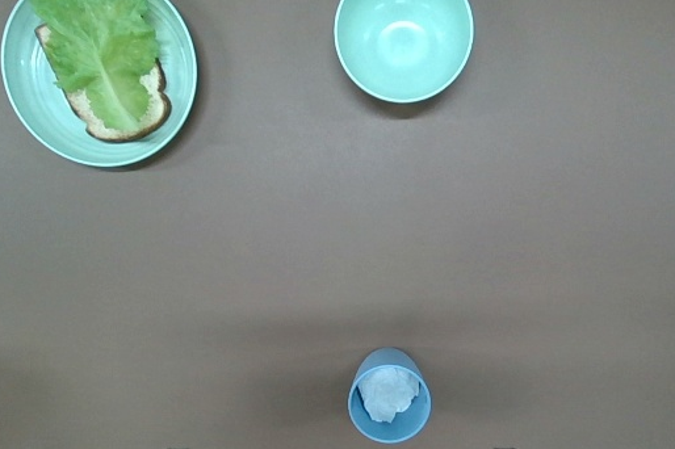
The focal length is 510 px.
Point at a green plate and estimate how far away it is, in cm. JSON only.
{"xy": [40, 104], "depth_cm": 53.6}
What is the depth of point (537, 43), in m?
0.546
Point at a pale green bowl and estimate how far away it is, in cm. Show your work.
Pixel: (405, 20)
Opposite edges: (335, 30), (473, 30)
Size in pixels = 473 − 335 = 138 px
Physical size ≈ 13.7 cm
Distance from the camera = focal length × physical size / size in pixels = 510 × 13.7 / 138 = 50.6 cm
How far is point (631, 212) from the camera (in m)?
0.573
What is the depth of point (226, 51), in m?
0.543
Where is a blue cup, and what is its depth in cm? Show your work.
Pixel: (411, 420)
Opposite edges: (349, 416), (423, 379)
Size in pixels = √((423 − 349)² + (416 − 379)²) = 83 px
Physical size ≈ 8.9 cm
Distance from the camera = focal length × physical size / size in pixels = 510 × 8.9 / 83 = 54.7 cm
